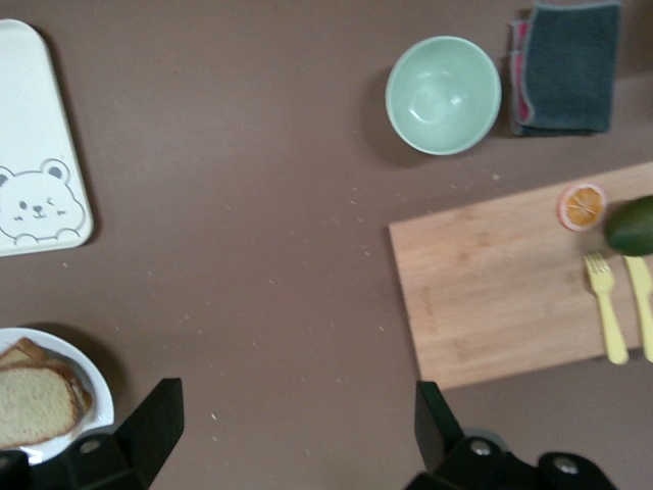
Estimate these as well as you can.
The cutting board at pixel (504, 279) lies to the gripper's right.
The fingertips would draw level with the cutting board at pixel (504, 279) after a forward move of 0.336 metres.
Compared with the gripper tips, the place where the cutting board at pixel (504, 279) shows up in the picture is higher.
